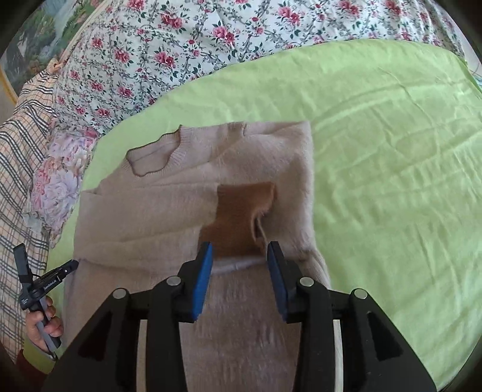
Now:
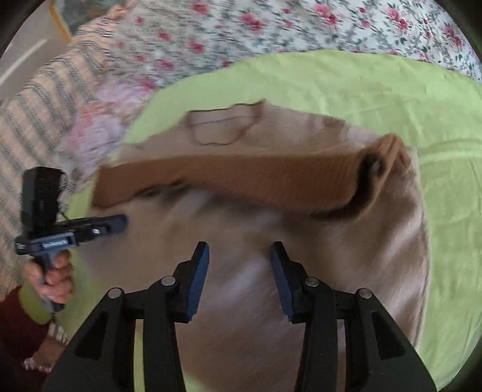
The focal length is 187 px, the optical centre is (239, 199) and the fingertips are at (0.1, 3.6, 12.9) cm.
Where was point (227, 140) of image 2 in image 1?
[159, 166]
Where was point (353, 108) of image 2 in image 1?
[253, 109]
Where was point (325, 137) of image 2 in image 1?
[230, 140]
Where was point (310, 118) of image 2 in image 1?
[218, 129]
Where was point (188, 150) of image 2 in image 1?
[131, 184]
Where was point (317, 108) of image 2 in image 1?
[224, 119]
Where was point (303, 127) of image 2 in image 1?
[213, 138]
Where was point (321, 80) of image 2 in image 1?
[226, 95]
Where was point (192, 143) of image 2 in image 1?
[134, 177]
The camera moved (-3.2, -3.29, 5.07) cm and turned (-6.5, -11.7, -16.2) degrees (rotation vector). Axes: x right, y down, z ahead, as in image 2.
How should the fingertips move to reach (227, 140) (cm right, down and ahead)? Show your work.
Match in image 1: (159, 166)
Lens distortion: too large to triangulate
Estimated depth ~ 24.9 cm
Right of the camera ~ -1.6 cm
Down from the camera ~ -8.3 cm
Offset = (right, down, depth) - fingertips = (-1.6, -8.3, 24.9) - (0.1, 3.6, 12.9) = (-1.7, -11.9, 12.0) cm
Between the fingers? no
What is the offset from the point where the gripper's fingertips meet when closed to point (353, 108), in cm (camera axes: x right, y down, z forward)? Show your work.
Match in image 1: (253, 109)
Lens distortion: too large to triangulate
Estimated depth ~ 18.5 cm
Right of the camera ~ 14.7 cm
Down from the camera ~ -11.7 cm
Offset = (right, down, depth) - fingertips = (14.7, -11.7, 18.5) - (0.1, 3.6, 12.9) = (14.6, -15.3, 5.6) cm
Between the fingers? no
